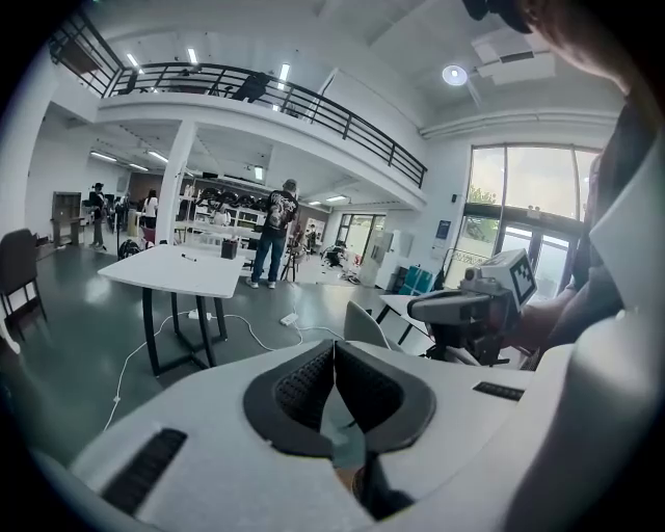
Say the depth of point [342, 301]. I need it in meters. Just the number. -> 2.794
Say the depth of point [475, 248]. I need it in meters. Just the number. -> 2.968
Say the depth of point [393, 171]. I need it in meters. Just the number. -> 3.104
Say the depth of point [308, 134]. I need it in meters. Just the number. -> 2.189
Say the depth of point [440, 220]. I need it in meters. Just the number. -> 3.489
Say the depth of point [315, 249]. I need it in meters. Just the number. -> 6.092
